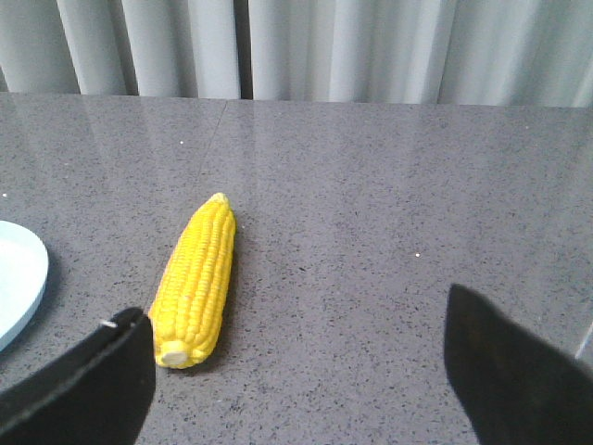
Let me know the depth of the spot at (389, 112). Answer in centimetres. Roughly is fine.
It's roughly 65 cm from the lens.
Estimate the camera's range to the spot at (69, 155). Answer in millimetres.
That's 545 mm.
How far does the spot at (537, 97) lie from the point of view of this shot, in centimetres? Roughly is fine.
About 69 cm.
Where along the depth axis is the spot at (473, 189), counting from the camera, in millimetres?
Roughly 495 mm from the viewpoint.
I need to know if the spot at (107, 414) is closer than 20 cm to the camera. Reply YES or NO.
YES
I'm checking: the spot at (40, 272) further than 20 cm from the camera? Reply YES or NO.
YES
